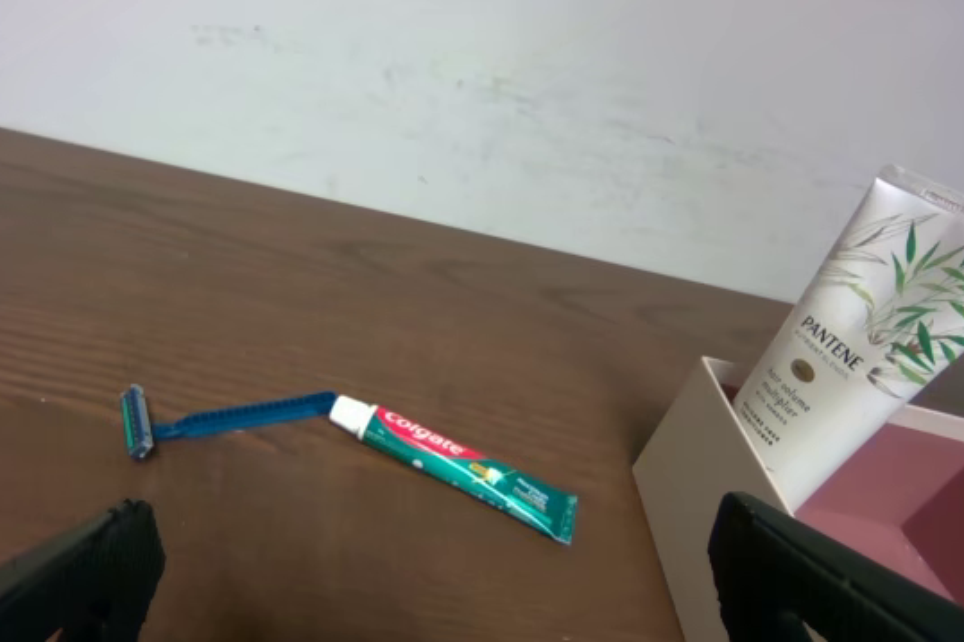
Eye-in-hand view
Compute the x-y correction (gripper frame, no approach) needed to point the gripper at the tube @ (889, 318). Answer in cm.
18.9 cm right and 2.9 cm down

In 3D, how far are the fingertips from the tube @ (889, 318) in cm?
Approx. 23.7 cm

